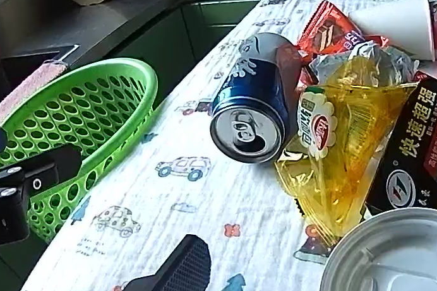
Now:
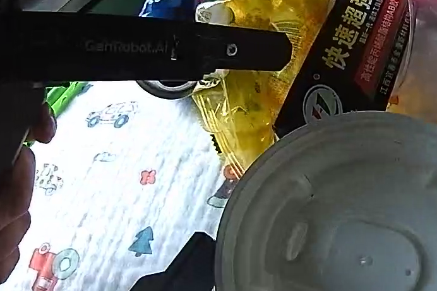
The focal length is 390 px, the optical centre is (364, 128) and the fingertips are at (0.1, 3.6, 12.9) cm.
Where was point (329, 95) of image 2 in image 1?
[405, 178]
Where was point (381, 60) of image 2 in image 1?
out of view
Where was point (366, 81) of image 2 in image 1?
[432, 167]
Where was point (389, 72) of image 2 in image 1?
out of view
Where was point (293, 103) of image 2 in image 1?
[379, 184]
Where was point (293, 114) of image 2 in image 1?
[379, 193]
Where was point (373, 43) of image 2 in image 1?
out of view
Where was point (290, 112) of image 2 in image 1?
[376, 192]
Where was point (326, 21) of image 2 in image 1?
[400, 116]
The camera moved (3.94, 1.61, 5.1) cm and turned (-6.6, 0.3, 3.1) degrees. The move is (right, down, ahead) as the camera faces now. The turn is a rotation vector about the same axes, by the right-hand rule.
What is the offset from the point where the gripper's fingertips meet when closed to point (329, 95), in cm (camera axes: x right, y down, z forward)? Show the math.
Same point in image 1: (405, 178)
Lens distortion: small
With the camera's turn undone = (405, 178) rotated by (6.6, -0.3, -3.1) degrees = (404, 131)
Disparity in x = 404 - 329 = 75 px
Pixels from centre = 404 - 364 = 40 px
Depth = (focal length * move right - pixels from centre * move ahead) / disparity = (390 * 3.94 - 40 * 5.1) / 75 = (1536.6 - 204) / 75 = 1332.6 / 75 = 17.8 cm
Right of the camera = (x - centre x) * depth / focal length = (329 - 364) * 17.8 / 390 = -1.6 cm
Down from the camera = (y - centre y) * depth / focal length = (95 - 128) * 17.8 / 390 = -1.5 cm
Offset = (right, down, depth) - fingertips = (-1.6, -1.5, 17.8) - (0.1, 3.6, 12.9) = (-1.7, -5.1, 4.9) cm
Between the fingers? no
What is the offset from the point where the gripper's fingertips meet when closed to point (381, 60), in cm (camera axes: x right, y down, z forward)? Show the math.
Same point in image 1: out of view, so can't triangulate
Depth by eye ≈ 18.8 cm
Right of the camera = (x - centre x) * depth / focal length = (381 - 364) * 18.8 / 390 = 0.8 cm
Down from the camera = (y - centre y) * depth / focal length = (60 - 128) * 18.8 / 390 = -3.3 cm
Offset = (right, down, depth) - fingertips = (0.8, -3.3, 18.8) - (0.1, 3.6, 12.9) = (0.7, -6.9, 5.9) cm
Between the fingers? no
